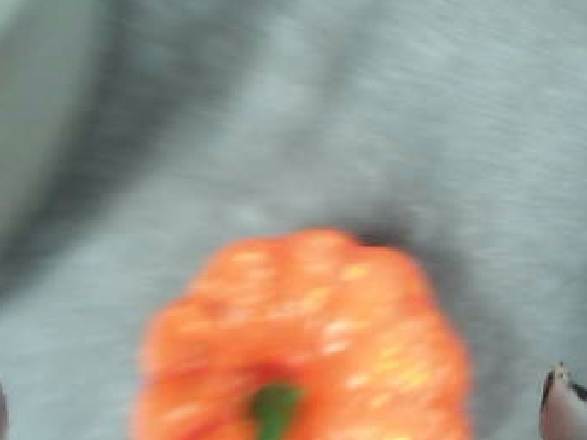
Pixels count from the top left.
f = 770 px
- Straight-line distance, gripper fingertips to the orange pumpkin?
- 3.7 cm
